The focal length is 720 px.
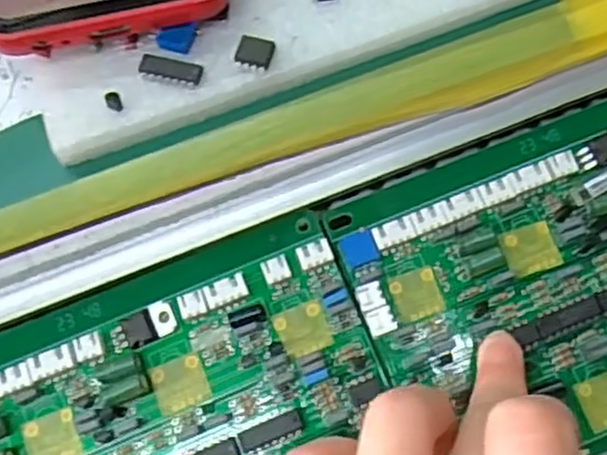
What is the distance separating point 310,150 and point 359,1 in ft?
0.16

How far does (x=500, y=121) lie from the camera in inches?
9.24

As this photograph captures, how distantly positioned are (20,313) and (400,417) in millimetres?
124

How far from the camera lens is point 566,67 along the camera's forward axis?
9.09 inches

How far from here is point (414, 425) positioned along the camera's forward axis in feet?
0.51

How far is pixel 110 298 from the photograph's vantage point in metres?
0.23

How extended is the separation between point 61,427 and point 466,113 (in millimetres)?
158

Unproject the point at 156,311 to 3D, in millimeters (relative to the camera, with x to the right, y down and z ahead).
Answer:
(-45, 26, 221)

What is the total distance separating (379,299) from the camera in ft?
0.71

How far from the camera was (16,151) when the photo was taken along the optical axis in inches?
9.03

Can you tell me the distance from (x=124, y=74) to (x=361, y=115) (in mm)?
75

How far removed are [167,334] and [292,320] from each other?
0.126 feet

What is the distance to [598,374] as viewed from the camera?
0.705 feet

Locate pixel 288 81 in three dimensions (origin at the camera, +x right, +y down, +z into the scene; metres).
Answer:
(-0.005, -0.045, 0.223)

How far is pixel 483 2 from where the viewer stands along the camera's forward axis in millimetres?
224

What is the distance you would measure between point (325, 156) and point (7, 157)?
101mm

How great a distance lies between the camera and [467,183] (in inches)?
8.96

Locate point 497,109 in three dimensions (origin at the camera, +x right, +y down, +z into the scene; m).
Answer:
(0.063, -0.038, 0.233)
